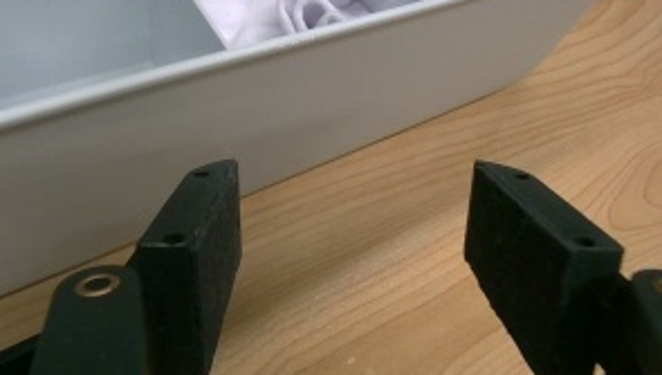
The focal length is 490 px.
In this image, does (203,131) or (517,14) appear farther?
(517,14)

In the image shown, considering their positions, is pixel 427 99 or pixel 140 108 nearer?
pixel 140 108

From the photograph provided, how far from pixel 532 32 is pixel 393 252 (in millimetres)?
132

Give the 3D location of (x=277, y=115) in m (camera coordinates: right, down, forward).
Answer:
(-0.020, -0.027, 0.179)

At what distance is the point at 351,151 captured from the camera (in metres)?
0.253

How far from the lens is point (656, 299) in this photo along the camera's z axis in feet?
0.214

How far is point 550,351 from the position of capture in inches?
3.02

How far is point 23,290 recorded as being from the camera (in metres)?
0.174

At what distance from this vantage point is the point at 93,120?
0.128 metres

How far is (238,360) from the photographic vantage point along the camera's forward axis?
192mm

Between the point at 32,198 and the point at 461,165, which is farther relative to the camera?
the point at 461,165

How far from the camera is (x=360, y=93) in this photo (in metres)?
0.201

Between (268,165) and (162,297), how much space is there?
0.454ft

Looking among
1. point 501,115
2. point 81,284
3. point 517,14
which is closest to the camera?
point 81,284

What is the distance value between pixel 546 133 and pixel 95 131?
269 mm

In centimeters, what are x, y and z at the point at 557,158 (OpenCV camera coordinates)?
(13.7, -1.8, 30.2)

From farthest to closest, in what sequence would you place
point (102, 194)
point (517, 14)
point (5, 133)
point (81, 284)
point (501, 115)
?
point (501, 115), point (517, 14), point (102, 194), point (5, 133), point (81, 284)

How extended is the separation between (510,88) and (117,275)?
0.303 meters

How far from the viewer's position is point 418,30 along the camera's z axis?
0.184 metres

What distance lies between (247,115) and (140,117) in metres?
0.041

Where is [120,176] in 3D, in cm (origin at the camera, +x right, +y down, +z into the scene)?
(-6.9, -0.4, 15.5)

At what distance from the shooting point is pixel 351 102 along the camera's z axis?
0.203 meters

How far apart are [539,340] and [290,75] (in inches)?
4.44
